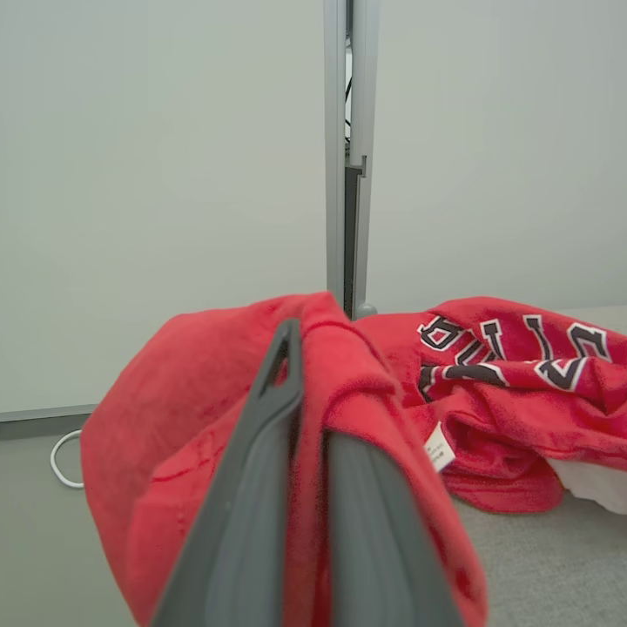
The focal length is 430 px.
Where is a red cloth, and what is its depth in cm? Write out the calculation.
Position in the image: (537, 384)
Edge pixels: (519, 304), (559, 501)
Size in pixels = sqrt((559 - 519)**2 + (501 - 304)**2) = 201 px
True size ~ 12.1 cm
Distance from the camera = focal length * true size / size in pixels = 430 * 12.1 / 201 = 25.9 cm
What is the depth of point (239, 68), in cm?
59.4
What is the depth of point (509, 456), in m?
0.241
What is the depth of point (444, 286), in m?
0.782
